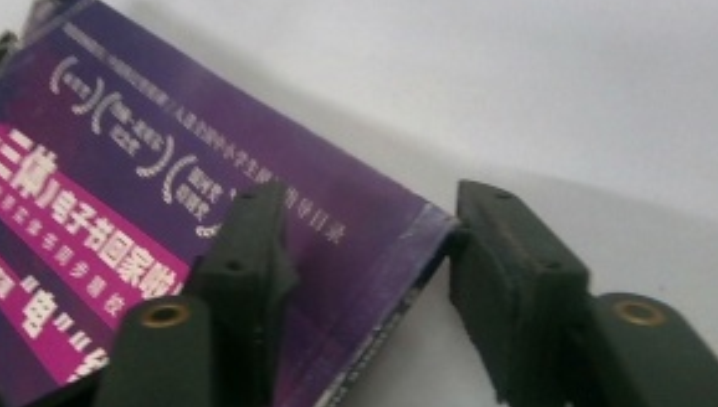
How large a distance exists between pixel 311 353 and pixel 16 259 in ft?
0.38

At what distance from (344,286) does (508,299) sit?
1.18 inches

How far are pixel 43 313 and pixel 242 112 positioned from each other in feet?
0.25

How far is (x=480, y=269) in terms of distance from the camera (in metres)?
0.09

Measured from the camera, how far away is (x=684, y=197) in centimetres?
10.9

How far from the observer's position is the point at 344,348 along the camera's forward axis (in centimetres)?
9.0

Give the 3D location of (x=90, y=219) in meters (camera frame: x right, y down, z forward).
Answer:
(-0.075, 0.005, 0.146)

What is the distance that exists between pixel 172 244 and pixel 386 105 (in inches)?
2.59

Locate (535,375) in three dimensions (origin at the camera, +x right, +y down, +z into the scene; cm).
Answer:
(2.4, 2.3, 7.5)

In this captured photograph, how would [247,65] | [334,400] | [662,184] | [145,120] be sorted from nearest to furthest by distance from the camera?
1. [334,400]
2. [662,184]
3. [145,120]
4. [247,65]

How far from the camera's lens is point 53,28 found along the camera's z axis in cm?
18.6

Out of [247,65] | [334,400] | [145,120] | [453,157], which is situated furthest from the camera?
[247,65]

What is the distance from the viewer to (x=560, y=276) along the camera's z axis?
71 millimetres

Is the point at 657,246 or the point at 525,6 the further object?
the point at 525,6

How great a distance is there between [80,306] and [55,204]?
0.145ft

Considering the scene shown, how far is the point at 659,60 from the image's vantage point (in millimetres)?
121

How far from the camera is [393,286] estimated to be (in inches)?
3.59

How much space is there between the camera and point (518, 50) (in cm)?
13.6

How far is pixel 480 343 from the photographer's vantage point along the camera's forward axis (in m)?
0.09

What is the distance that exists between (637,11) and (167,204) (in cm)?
11.9

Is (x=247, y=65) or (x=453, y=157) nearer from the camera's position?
(x=453, y=157)

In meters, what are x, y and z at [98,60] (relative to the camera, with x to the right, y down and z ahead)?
(-0.086, -0.047, 0.171)

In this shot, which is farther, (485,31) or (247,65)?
(247,65)
